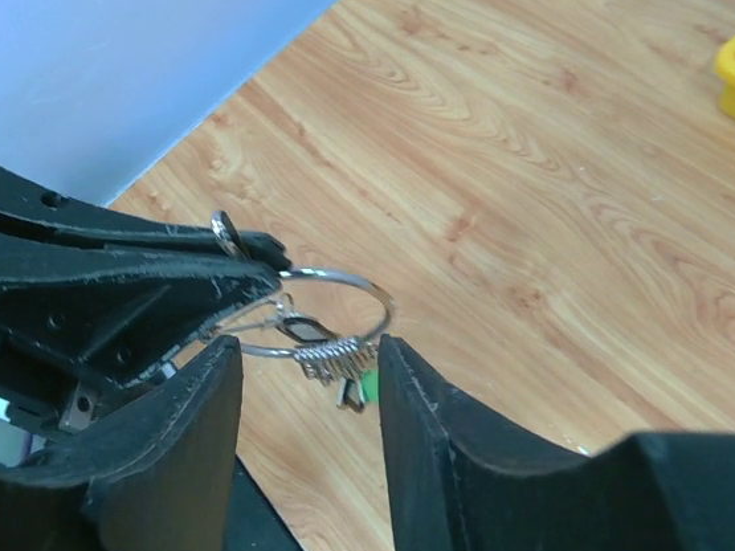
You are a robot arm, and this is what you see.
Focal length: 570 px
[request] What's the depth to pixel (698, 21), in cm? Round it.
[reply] The camera is 56cm from pixel (698, 21).
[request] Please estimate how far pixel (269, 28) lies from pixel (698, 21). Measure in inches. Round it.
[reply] It's about 18in.
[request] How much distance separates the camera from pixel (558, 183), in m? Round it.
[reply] 0.53m or so.
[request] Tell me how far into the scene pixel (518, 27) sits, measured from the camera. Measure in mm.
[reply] I'd say 605mm.
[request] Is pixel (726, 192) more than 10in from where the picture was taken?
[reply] Yes.
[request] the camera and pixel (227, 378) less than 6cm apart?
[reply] No.
